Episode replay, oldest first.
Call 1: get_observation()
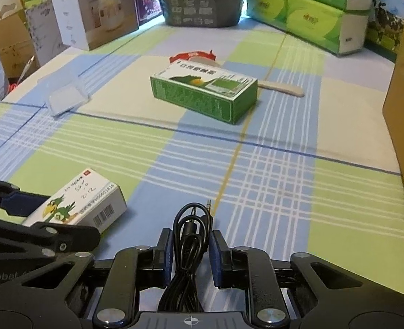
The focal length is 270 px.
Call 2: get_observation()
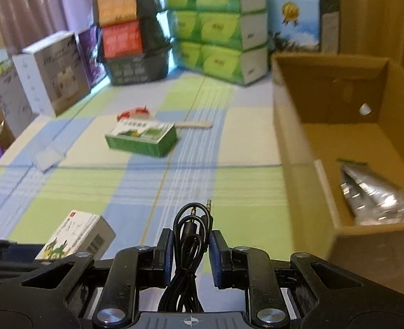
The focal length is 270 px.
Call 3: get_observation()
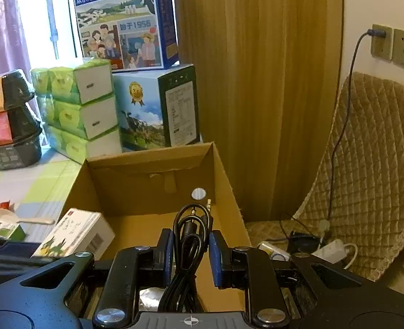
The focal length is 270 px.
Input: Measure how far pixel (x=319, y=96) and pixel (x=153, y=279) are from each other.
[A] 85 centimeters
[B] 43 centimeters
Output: A
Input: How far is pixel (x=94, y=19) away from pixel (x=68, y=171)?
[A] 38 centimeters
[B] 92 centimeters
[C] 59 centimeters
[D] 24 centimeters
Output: A
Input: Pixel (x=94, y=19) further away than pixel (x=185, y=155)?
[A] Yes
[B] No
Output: A
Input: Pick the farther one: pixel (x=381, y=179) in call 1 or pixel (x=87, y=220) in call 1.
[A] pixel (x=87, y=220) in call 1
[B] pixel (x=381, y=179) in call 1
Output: B
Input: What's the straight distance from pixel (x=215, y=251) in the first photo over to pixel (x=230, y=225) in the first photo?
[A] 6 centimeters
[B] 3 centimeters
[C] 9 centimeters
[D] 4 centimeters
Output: C
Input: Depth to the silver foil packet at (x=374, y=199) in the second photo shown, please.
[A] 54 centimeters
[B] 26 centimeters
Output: B
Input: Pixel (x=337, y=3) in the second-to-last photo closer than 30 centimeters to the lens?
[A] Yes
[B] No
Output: B
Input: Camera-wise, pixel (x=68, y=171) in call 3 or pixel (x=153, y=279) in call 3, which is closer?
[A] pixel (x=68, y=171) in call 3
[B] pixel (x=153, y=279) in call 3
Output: B
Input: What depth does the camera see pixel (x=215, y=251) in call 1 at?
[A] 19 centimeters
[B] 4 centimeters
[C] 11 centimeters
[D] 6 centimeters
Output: C
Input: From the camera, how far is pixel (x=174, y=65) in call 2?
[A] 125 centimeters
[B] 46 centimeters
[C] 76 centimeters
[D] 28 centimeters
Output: C
